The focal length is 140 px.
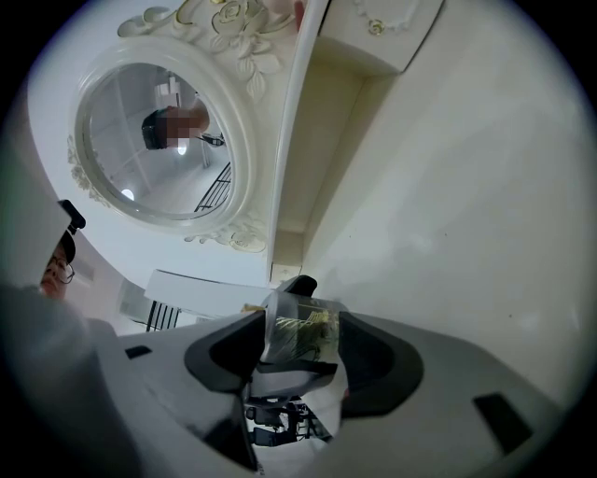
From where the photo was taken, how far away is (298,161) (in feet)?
0.81

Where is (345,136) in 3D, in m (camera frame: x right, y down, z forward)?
(0.074, -0.167, 0.193)

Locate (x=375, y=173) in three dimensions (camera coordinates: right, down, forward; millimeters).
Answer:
(74, -65, 120)

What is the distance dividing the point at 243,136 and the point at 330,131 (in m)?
0.14

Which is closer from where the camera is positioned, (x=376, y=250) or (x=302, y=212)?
(x=376, y=250)

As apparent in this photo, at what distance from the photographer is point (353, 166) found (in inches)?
6.55

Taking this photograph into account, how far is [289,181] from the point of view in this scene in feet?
0.92

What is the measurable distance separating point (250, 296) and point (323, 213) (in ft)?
3.33

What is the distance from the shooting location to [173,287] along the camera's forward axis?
0.90m

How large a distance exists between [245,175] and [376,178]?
22.9 cm

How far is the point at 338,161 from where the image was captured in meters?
0.21

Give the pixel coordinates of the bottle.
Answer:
(297,330)

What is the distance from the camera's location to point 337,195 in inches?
8.10

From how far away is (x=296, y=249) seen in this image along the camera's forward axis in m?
0.37

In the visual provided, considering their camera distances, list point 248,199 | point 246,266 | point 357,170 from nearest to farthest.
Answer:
point 357,170, point 248,199, point 246,266

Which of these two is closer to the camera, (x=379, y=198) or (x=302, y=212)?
(x=379, y=198)

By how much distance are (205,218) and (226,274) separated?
19.29 inches

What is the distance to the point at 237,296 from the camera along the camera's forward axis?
100.9 centimetres
